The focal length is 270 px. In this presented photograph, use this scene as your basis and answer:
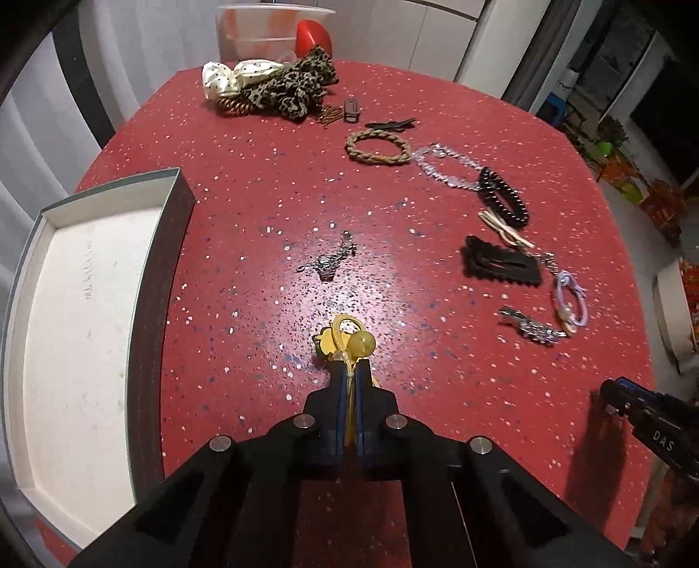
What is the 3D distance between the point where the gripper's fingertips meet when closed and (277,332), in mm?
49

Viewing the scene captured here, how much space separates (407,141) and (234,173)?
157 mm

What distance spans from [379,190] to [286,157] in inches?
3.30

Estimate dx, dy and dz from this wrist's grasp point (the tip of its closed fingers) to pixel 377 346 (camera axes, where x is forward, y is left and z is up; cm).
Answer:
(2.4, -1.5, 0.8)

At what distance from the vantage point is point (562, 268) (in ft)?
0.657

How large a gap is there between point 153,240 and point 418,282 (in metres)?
0.168

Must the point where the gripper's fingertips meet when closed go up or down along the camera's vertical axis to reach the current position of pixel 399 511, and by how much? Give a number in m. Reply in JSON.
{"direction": "down", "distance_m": 0.089}

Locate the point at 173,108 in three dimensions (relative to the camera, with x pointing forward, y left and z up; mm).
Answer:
(226, 233, 248)

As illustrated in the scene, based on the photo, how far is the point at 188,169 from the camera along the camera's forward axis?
0.615ft

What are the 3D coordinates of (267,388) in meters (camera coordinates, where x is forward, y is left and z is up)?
(0.139, 0.047, -0.049)

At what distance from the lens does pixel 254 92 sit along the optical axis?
20.7 cm

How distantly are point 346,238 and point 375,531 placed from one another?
7.40 inches

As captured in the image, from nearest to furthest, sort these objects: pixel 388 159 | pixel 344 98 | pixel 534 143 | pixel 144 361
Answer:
pixel 144 361 < pixel 388 159 < pixel 344 98 < pixel 534 143

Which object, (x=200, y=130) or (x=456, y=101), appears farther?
(x=456, y=101)

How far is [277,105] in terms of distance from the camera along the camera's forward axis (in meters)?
0.215

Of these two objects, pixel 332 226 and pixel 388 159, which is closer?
pixel 332 226

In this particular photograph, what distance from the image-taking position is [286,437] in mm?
69

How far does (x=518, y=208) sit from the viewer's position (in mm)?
206

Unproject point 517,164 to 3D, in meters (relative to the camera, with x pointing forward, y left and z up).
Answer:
(0.249, -0.197, 0.162)

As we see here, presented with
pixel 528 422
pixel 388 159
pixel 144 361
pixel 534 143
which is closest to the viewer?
pixel 144 361

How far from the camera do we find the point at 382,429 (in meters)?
0.075

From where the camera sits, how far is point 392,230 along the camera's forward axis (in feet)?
0.606

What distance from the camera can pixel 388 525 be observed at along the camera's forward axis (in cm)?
11.6

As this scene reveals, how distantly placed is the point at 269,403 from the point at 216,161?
200 millimetres

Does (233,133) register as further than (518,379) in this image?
Yes

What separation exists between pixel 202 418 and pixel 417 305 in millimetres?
148

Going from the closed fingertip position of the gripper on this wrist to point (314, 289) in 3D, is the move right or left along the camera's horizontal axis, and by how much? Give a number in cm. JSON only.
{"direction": "left", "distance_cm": 2.2}
